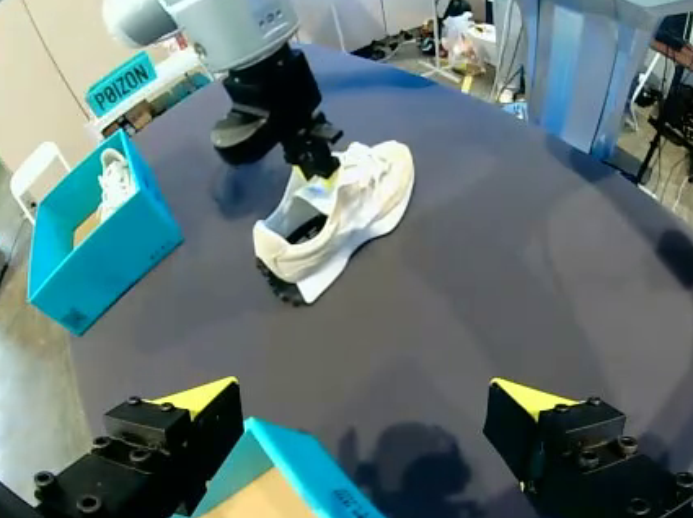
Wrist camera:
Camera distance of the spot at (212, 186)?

roughly 651 millimetres

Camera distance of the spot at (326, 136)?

roughly 321 millimetres

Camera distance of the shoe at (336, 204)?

roughly 405 millimetres

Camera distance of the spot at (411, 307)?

roughly 422 millimetres

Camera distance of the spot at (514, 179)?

roughly 501 millimetres

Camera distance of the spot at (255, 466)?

roughly 310 millimetres

